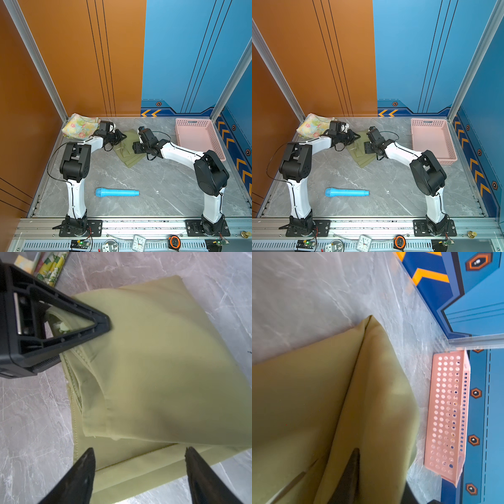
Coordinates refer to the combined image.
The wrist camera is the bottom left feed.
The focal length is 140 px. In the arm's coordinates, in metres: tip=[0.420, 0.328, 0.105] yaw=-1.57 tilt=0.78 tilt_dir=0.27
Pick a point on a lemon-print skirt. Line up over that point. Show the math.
Lemon-print skirt: at (51, 270)
Spot straight below the gripper: (150, 442)
Gap right in the picture ≈ -0.201 m
Gap up in the picture ≈ 0.289 m
Picture right, in the arm's axes = (cos(yaw), sin(yaw)) = (cos(-1.57), sin(-1.57)) = (0.001, -1.000)
Picture up, in the arm's axes = (-sin(yaw), cos(yaw)) = (1.000, 0.001)
Move = gap right * picture right + gap up * picture up = -0.201 * (0.001, -1.000) + 0.289 * (1.000, 0.001) = (0.289, 0.201) m
New position = tip + move = (0.420, 0.328) + (0.289, 0.201) = (0.709, 0.529) m
Length of the move = sqrt(0.289^2 + 0.201^2) = 0.352 m
Lined up to begin with (within 0.02 m)? 0.352 >= 0.02, so no
